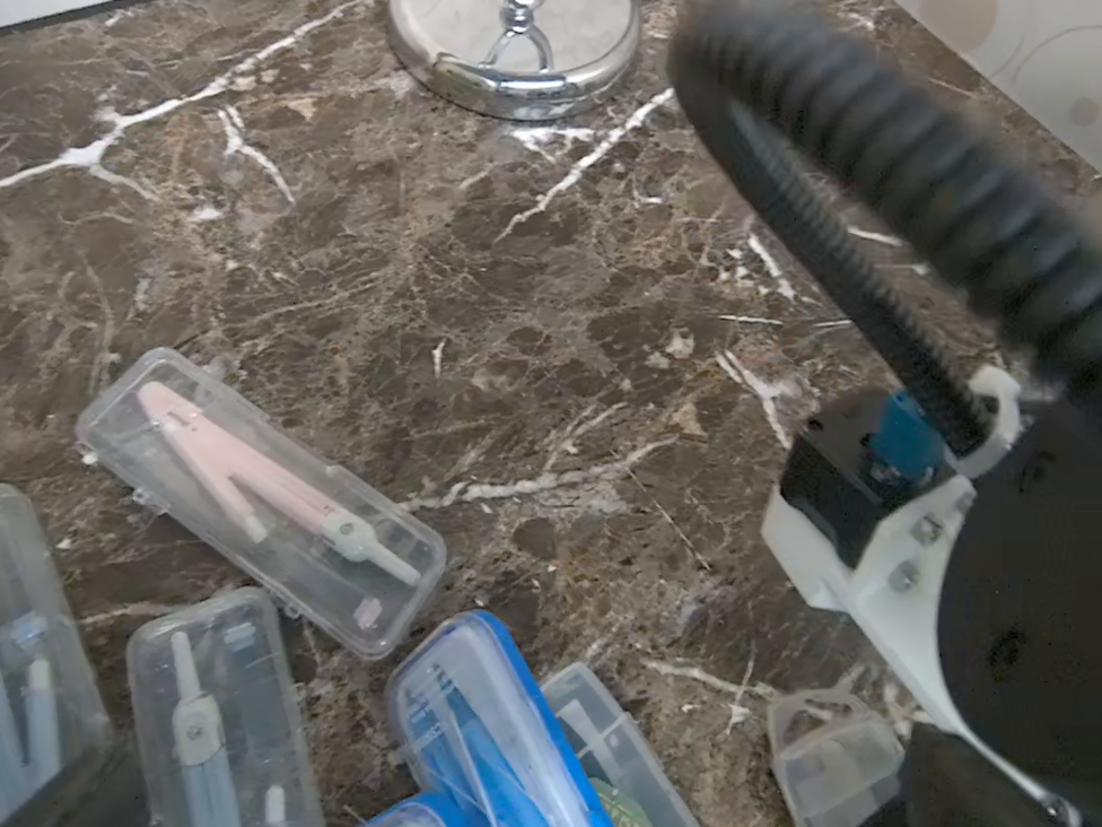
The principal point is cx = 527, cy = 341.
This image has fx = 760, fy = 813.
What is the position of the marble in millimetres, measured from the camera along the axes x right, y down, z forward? -4, -14, 340
